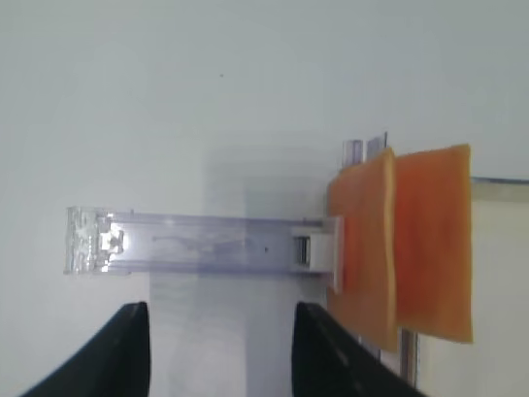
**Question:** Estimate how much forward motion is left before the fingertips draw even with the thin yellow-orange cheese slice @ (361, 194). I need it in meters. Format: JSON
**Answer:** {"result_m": 0.111}

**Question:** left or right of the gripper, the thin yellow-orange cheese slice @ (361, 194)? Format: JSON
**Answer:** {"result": "right"}

